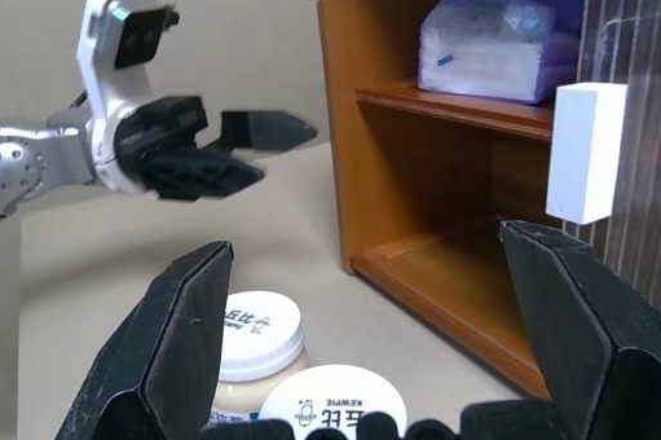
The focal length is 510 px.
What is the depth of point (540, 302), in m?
0.090
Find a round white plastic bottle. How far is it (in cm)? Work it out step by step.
Pixel: (327, 396)
Opposite edges: (262, 407), (402, 400)
Size in pixels = √((402 - 262)² + (407 - 400)²) = 140 px
Physical size ≈ 5.1 cm
Depth = focal length × physical size / size in pixels = 510 × 5.1 / 140 = 18.6 cm
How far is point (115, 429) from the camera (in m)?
0.065
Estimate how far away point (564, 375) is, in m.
0.079
